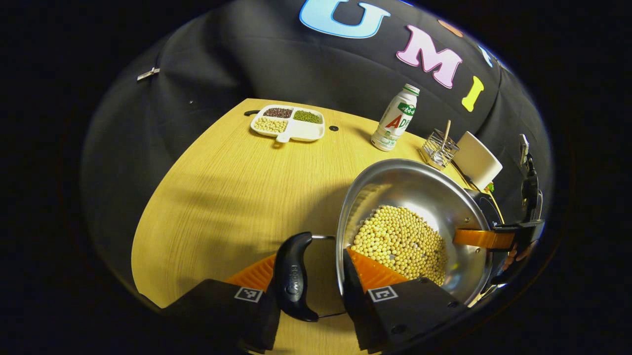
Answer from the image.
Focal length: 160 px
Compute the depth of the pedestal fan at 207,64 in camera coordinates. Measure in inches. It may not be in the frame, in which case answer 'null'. null
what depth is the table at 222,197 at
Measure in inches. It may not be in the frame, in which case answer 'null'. About 7.2 in.
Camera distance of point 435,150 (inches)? It's roughly 14.6 in from the lens.
